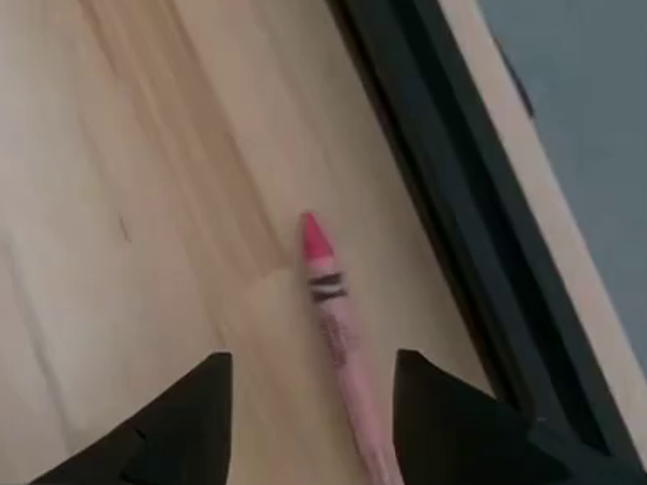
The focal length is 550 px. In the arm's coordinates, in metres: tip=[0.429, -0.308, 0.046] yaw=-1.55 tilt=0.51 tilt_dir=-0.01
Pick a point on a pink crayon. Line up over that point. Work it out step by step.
Pink crayon: pixel (347, 376)
Going straight down, the gripper lands at: (296, 368)
Offset right in the picture ~ 0.014 m
Offset up in the picture ~ -0.001 m
Picture right, in the arm's axes = (cos(yaw), sin(yaw)) = (cos(-1.55), sin(-1.55)) = (0.021, -1.000)
Picture up, in the arm's axes = (-sin(yaw), cos(yaw)) = (1.000, 0.021)
Move = offset right * picture right + offset up * picture up = 0.014 * (0.021, -1.000) + (-0.001) * (1.000, 0.021) = (-0.001, -0.014) m
New position = tip + move = (0.429, -0.308) + (-0.001, -0.014) = (0.428, -0.322) m
Distance to move = sqrt((-0.001)**2 + (-0.014)**2) = 0.014 m
Lined up before the move (within 0.02 m)? 0.014 < 0.02, so yes
